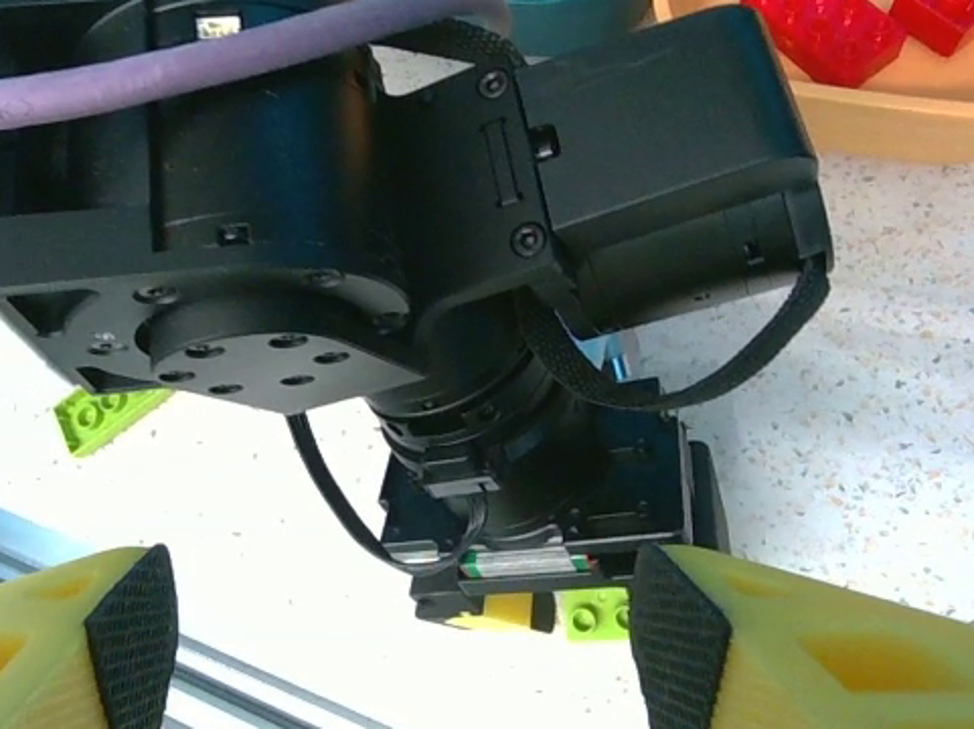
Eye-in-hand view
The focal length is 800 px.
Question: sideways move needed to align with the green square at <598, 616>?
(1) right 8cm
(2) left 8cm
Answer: (1) right 8cm

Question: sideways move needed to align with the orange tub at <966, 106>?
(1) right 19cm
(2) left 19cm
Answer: (1) right 19cm

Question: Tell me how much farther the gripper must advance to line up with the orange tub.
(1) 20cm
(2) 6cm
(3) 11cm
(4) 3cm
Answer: (1) 20cm

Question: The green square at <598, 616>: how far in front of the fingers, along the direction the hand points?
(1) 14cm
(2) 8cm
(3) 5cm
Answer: (1) 14cm

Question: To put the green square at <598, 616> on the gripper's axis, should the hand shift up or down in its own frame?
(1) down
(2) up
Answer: (1) down

